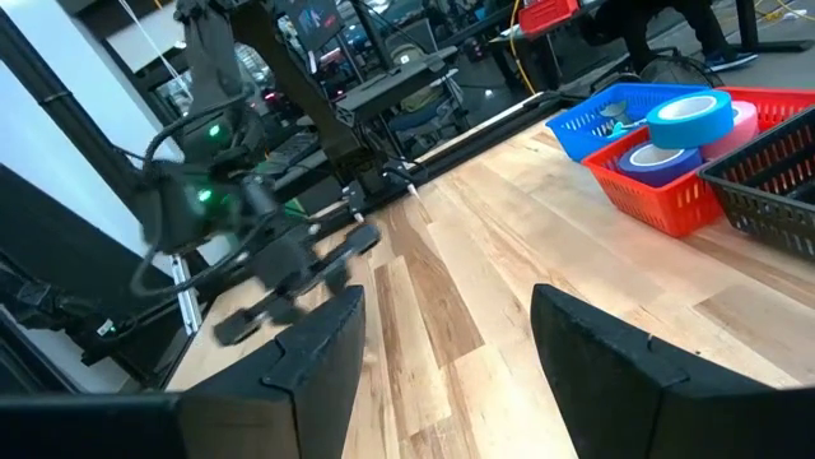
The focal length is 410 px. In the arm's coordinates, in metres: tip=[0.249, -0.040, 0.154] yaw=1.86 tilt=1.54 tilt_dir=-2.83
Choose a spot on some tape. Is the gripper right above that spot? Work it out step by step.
Tape: pixel (692, 120)
Going straight down, the gripper lands: below the image
Offset right in the image ≈ 0.194 m
Offset up in the image ≈ 0.243 m
Image right, in the arm's axes = (cos(yaw), sin(yaw)) = (cos(1.86), sin(1.86)) = (-0.285, 0.958)
Image up, in the arm's axes = (-sin(yaw), cos(yaw)) = (-0.958, -0.285)
Move = offset right × image right + offset up × image up = 0.194 × (-0.285, 0.958) + 0.243 × (-0.958, -0.285) = (-0.288, 0.117) m
New position = tip + move = (0.249, -0.040) + (-0.288, 0.117) = (-0.039, 0.077) m
Distance to move = √((-0.288)² + 0.117²) = 0.311 m
Lined up (within 0.02 m)? 0.311 ≥ 0.02, so no
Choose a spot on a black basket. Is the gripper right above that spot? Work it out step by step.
Black basket: pixel (762, 177)
Going straight down, the gripper lands: below the image
Offset right in the image ≈ 0.207 m
Offset up in the image ≈ 0.198 m
Image right, in the arm's axes = (cos(yaw), sin(yaw)) = (cos(1.86), sin(1.86)) = (-0.285, 0.958)
Image up, in the arm's axes = (-sin(yaw), cos(yaw)) = (-0.958, -0.285)
Move = offset right × image right + offset up × image up = 0.207 × (-0.285, 0.958) + 0.198 × (-0.958, -0.285) = (-0.249, 0.142) m
New position = tip + move = (0.249, -0.040) + (-0.249, 0.142) = (0.000, 0.102) m
Distance to move = √((-0.249)² + 0.142²) = 0.287 m
Lined up (within 0.02 m)? 0.287 ≥ 0.02, so no
